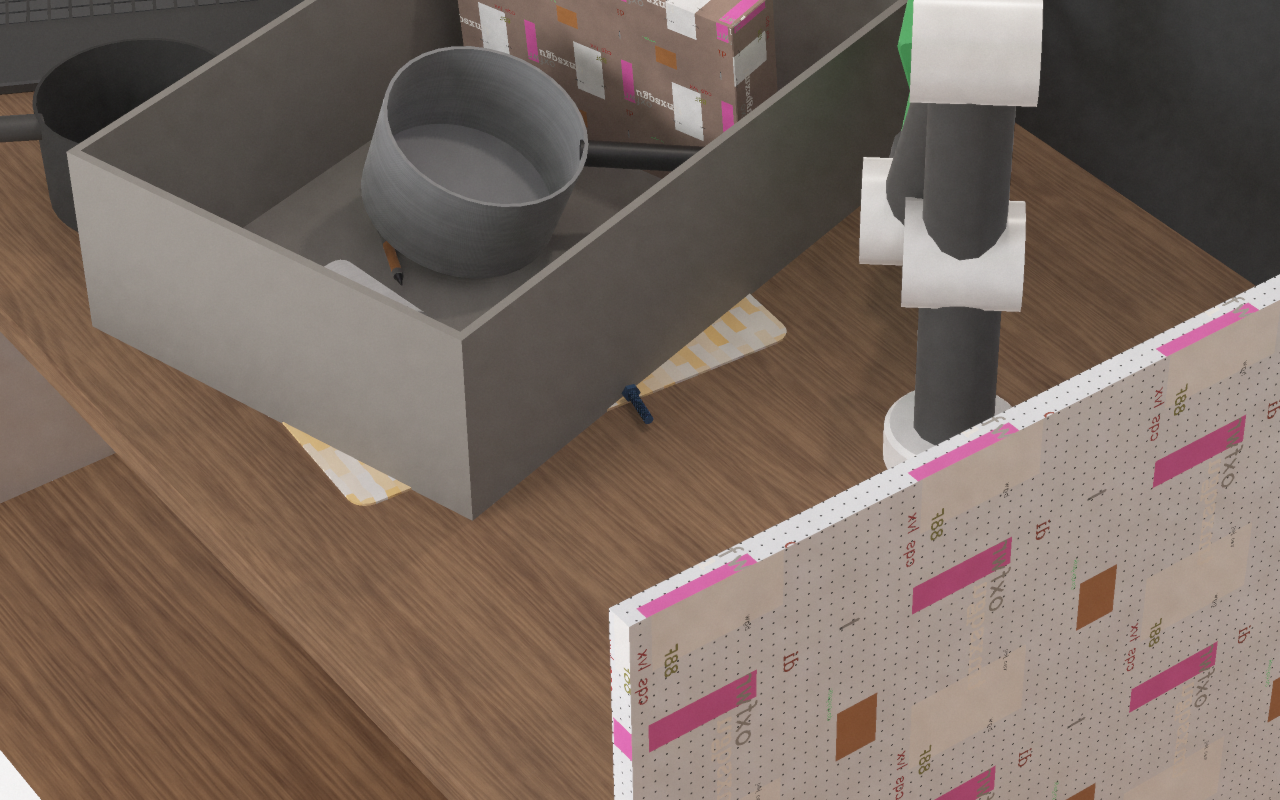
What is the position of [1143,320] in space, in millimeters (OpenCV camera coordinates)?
(403, -64, 2680)

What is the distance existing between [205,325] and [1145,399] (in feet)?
2.63

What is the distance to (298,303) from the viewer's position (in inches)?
98.36

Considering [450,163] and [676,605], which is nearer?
[676,605]

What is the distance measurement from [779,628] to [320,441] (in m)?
0.64

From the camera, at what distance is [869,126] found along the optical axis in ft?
9.08

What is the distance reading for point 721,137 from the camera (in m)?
2.59

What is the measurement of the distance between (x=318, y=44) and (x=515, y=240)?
25.2 centimetres

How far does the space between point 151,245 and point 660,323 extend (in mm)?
399

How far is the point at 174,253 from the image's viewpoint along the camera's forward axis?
2.57m

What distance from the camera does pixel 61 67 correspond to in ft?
9.26

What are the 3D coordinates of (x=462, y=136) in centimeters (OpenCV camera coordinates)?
(-14.9, -22.1, 280.6)

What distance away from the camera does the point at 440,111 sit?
9.168 ft

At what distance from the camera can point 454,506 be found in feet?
8.22

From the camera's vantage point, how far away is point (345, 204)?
9.243 ft

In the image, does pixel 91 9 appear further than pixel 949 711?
Yes

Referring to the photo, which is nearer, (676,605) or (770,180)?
(676,605)
